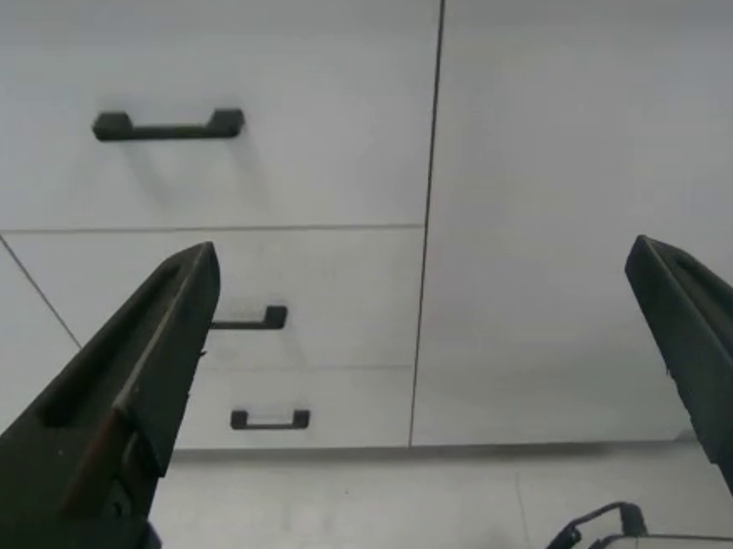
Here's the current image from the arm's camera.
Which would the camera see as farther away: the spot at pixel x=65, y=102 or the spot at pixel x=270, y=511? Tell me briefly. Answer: The spot at pixel x=270, y=511 is further.
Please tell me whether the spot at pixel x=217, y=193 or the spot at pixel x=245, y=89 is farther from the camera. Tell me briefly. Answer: The more distant is the spot at pixel x=217, y=193.
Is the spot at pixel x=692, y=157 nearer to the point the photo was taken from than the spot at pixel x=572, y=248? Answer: yes
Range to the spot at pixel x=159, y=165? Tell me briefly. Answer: The spot at pixel x=159, y=165 sits about 0.433 m away.
